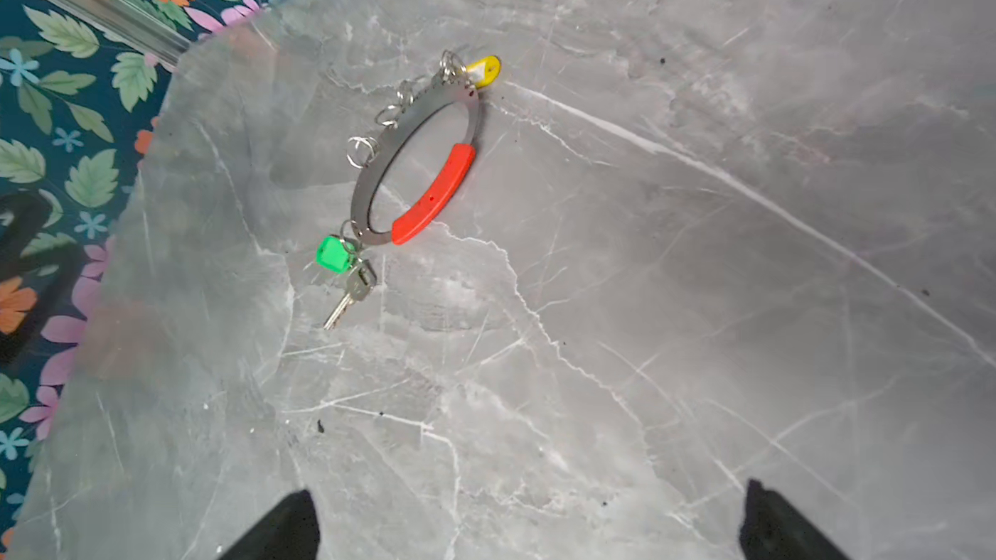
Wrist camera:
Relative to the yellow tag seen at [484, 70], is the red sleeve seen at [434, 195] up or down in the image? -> down
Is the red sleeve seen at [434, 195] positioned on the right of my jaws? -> nope
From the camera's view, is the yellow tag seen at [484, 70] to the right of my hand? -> nope
